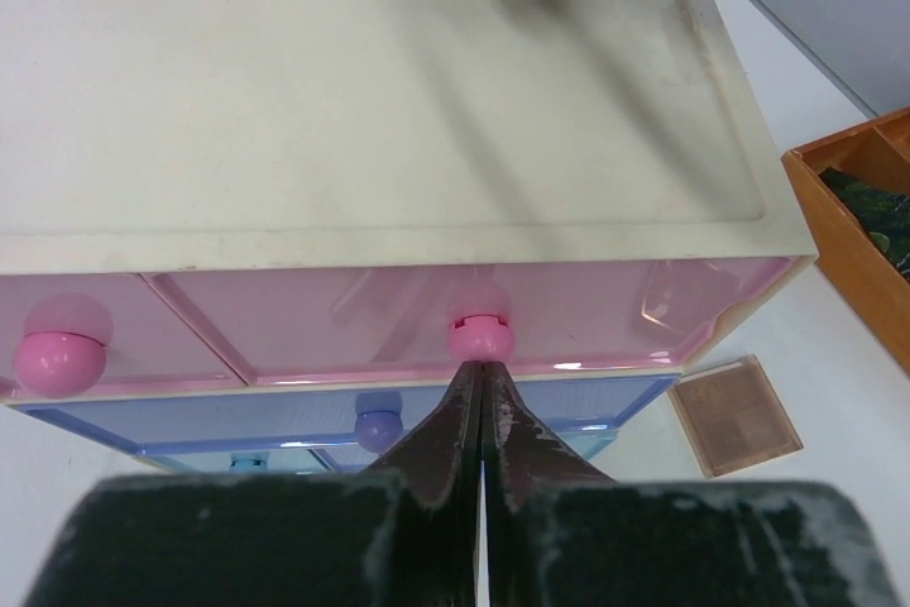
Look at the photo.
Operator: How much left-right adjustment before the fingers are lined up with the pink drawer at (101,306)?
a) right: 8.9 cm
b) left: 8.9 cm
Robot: b)
